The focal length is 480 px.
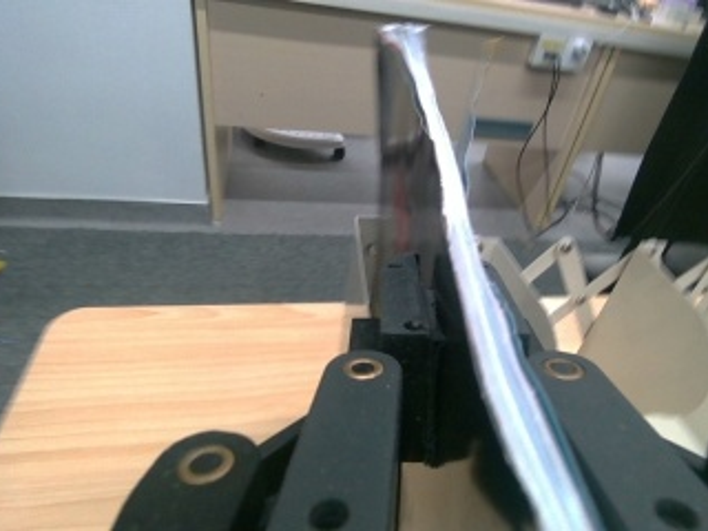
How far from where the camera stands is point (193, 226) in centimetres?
158.9

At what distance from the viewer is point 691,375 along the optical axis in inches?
11.07

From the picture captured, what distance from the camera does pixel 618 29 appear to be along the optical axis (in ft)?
4.42

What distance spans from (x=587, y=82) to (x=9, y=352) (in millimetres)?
1730

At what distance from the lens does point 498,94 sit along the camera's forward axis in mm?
1448

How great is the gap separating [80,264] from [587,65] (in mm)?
1601

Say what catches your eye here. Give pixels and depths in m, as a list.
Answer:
- rack (678, 332): 0.290 m

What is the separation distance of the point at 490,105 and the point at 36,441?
144.5cm

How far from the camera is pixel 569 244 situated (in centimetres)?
31.6

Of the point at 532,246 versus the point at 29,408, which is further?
the point at 532,246

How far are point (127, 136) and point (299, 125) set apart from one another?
486 millimetres

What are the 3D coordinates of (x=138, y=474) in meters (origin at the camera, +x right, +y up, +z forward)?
(-0.138, -0.135, 0.316)

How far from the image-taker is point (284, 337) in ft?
1.39

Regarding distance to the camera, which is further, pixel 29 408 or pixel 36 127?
pixel 36 127

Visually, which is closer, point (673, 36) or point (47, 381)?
point (47, 381)

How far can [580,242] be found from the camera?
177.8 cm

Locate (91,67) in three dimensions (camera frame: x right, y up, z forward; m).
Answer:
(-0.672, 0.510, 1.271)

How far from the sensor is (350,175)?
1973 millimetres
